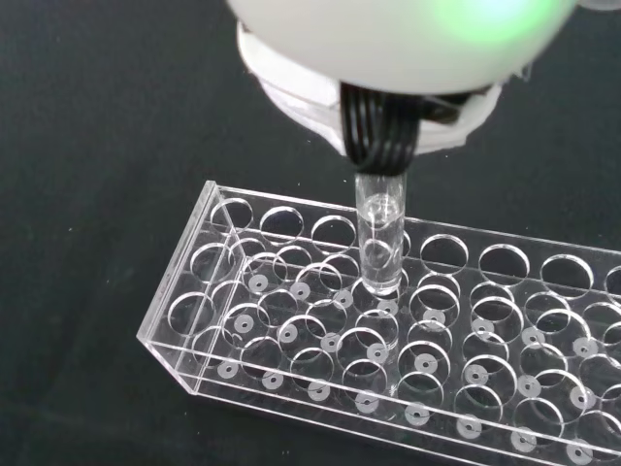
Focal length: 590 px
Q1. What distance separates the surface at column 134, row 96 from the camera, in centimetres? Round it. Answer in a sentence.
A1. Along the camera's viewing axis, the surface at column 134, row 96 is 41 cm out.

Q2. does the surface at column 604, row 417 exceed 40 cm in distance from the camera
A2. Nope

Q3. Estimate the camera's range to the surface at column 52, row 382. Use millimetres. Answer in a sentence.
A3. The camera is separated from the surface at column 52, row 382 by 309 mm.

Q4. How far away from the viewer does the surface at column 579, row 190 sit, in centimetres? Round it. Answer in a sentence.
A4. The distance from the camera to the surface at column 579, row 190 is 34 cm.

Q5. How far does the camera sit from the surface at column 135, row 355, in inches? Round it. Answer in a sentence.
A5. In this image, the depth of the surface at column 135, row 355 is roughly 12 in.

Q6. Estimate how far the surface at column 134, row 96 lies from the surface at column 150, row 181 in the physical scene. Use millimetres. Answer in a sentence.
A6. The estimated distance from the surface at column 134, row 96 to the surface at column 150, row 181 is 78 mm.

